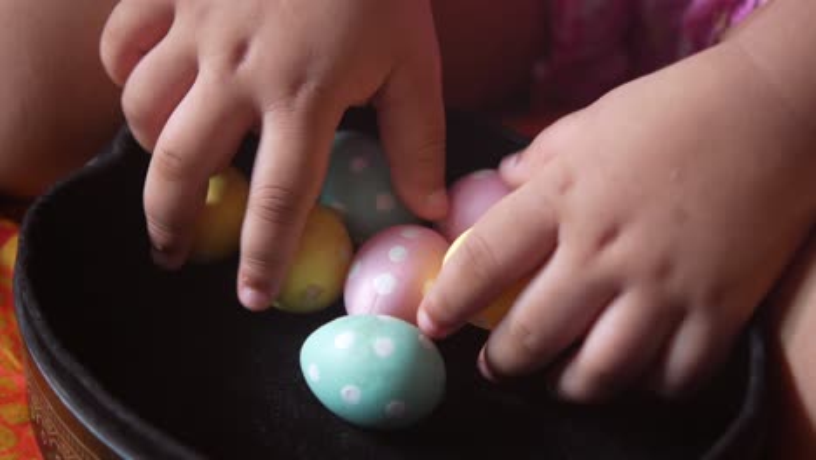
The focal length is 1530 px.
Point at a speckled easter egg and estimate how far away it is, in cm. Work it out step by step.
Location: (374, 370)
Opposite edges: (300, 351), (443, 389)
Size in the image = √((443 − 300)² + (389 − 351)²) = 148 px
Real size ≈ 3.1 cm
Distance = focal length × real size / size in the image = 1530 × 3.1 / 148 = 32.0 cm
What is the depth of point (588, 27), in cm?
45.9
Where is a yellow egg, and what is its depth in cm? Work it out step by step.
Location: (318, 265)
Opposite edges: (300, 312), (335, 213)
Size in the image = √((335 − 300)² + (312 − 213)²) = 105 px
Real size ≈ 2.4 cm
Distance = focal length × real size / size in the image = 1530 × 2.4 / 105 = 35.0 cm
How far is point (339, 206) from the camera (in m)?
0.372
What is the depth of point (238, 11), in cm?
34.6
